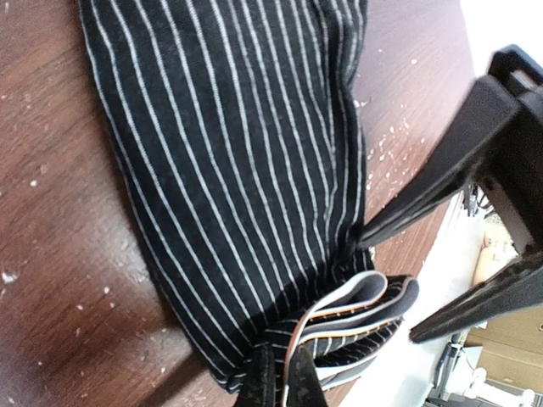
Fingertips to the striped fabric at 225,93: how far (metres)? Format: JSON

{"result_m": 0.090}

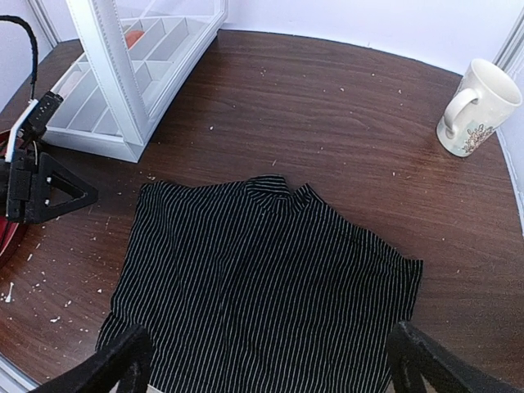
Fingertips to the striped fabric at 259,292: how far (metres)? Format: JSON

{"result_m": 0.195}

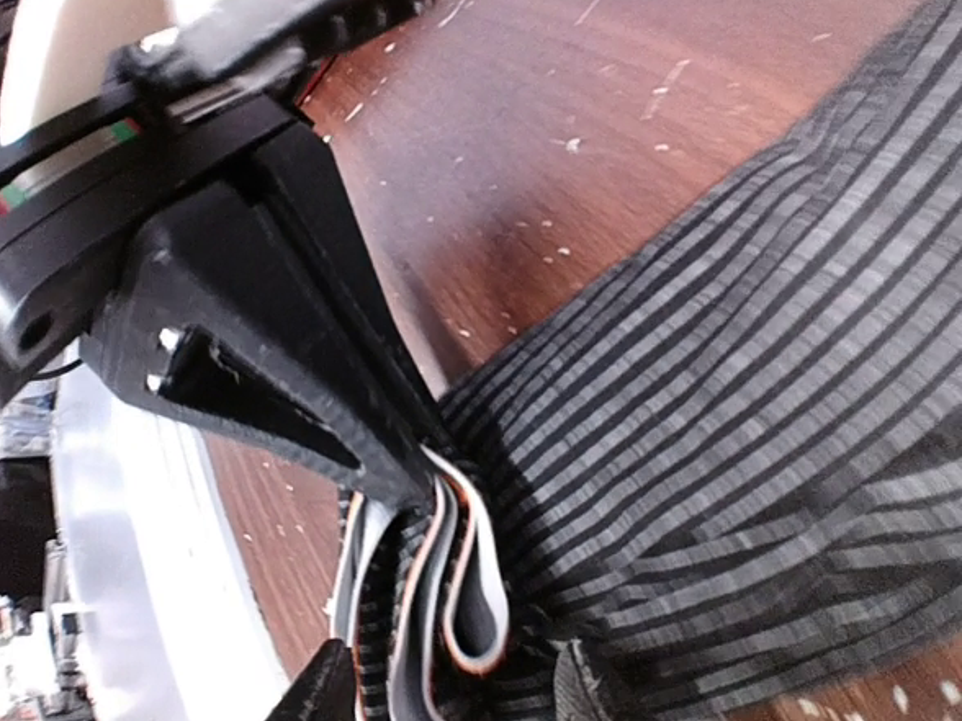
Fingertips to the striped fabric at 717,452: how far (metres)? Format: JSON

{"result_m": 0.062}

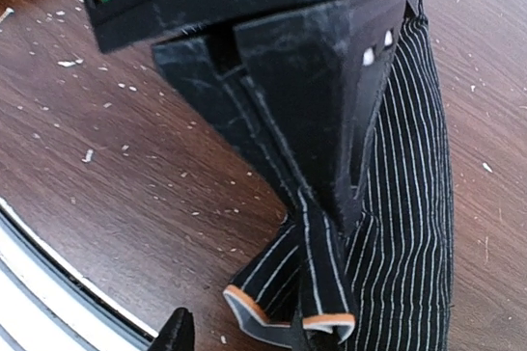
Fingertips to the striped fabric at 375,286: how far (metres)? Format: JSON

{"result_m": 0.080}

